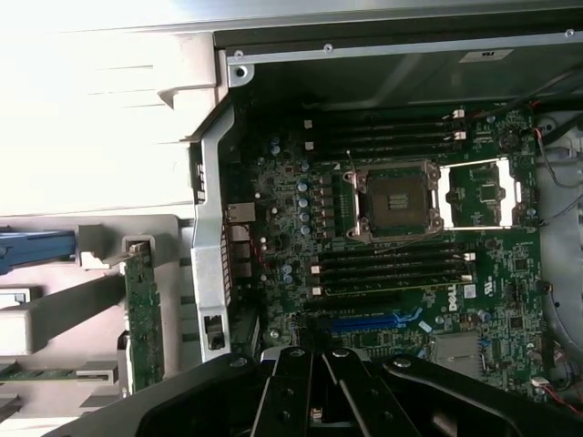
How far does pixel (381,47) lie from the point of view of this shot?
About 20.2 cm.
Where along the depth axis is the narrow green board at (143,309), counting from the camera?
About 31.1 cm.
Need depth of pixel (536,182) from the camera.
About 35.3 cm.
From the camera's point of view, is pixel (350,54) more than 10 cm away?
Yes.
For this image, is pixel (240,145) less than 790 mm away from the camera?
Yes.
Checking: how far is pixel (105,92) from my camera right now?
About 36.3 cm.
